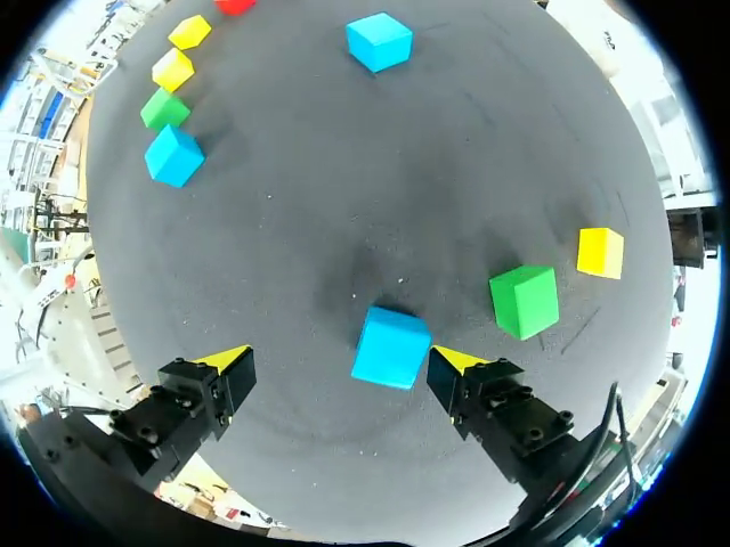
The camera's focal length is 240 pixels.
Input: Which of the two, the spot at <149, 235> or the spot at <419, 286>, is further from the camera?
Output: spot at <149, 235>
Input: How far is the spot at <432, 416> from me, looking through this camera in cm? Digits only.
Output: 12.9
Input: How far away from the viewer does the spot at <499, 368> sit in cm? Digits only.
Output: 6.5
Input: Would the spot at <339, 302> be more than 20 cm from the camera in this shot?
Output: No
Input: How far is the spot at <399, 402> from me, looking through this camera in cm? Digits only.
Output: 13.1
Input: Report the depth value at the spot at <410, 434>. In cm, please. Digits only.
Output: 13.2
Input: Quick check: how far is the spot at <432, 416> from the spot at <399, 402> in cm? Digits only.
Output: 2.7
